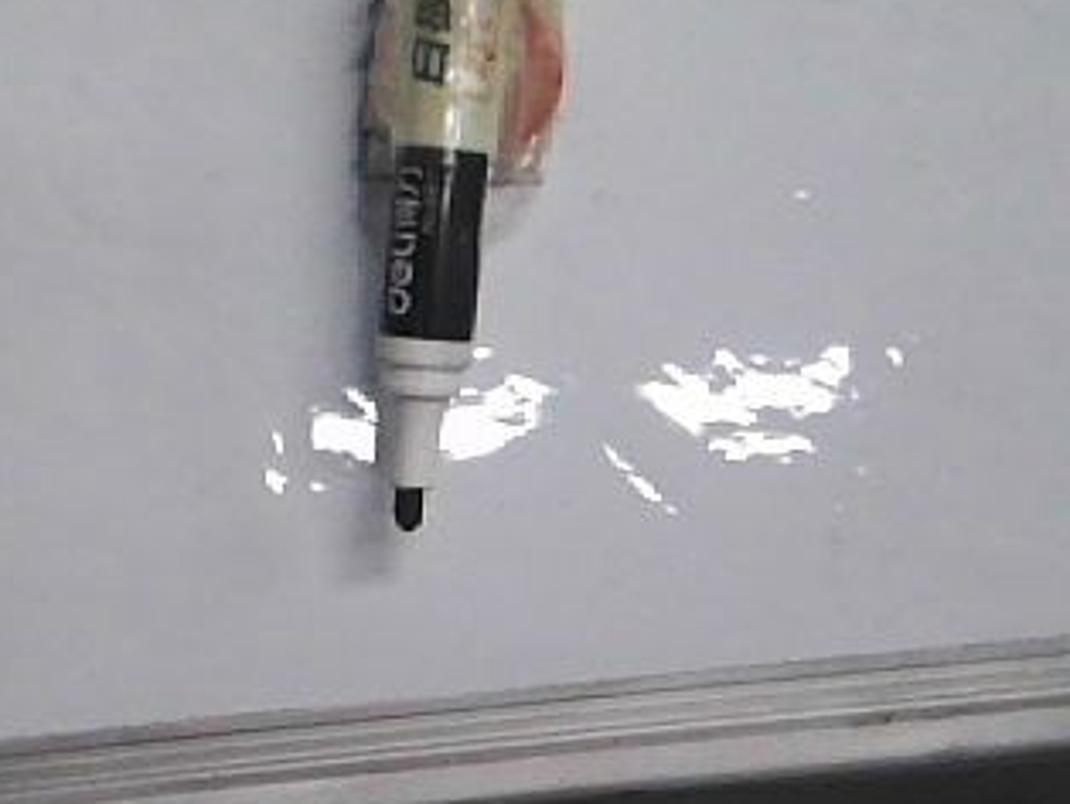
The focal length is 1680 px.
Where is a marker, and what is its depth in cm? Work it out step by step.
Position in the image: (448, 63)
Edge pixels: (389, 134), (498, 148)
Size in the image = sqrt((498 - 389)^2 + (148 - 134)^2) = 110 px
Real size ≈ 1.6 cm
Distance from the camera = focal length * real size / size in the image = 1680 * 1.6 / 110 = 24.4 cm
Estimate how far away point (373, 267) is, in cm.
26.8
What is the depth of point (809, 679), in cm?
28.0
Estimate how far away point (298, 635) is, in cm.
27.3
